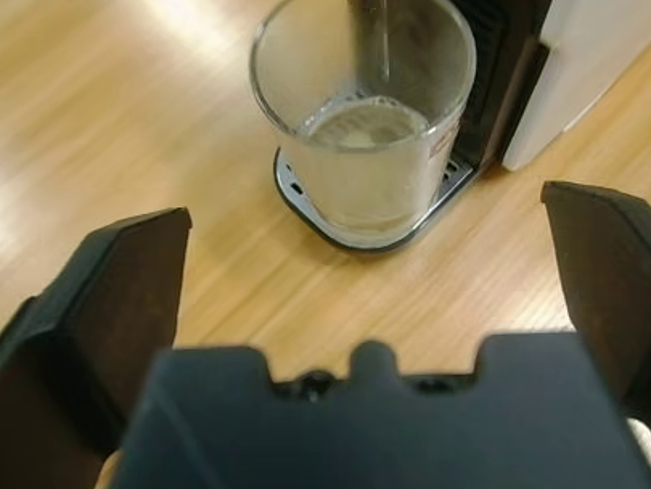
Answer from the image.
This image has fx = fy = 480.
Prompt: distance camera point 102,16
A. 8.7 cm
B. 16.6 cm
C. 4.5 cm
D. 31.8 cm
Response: D.

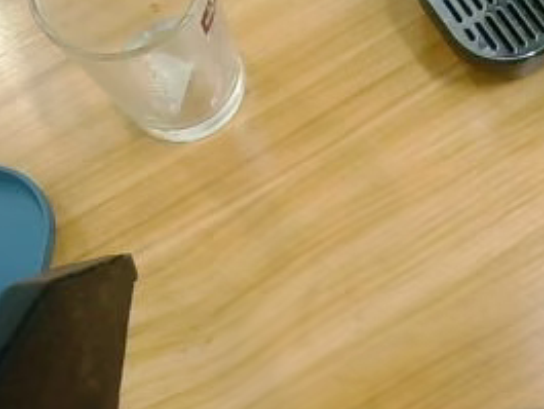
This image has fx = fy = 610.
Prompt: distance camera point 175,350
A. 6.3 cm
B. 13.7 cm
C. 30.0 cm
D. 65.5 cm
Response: C.

